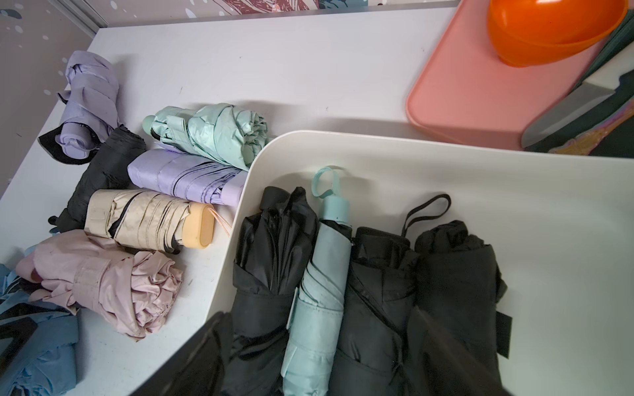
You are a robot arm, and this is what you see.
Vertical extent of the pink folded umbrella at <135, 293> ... 0.064m
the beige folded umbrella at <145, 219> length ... 0.168m
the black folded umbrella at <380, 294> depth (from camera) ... 0.177m
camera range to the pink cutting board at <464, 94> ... 0.274m
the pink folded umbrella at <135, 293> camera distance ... 0.232m
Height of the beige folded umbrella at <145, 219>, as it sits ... 0.045m
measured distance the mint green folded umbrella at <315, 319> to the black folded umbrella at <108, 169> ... 0.345m
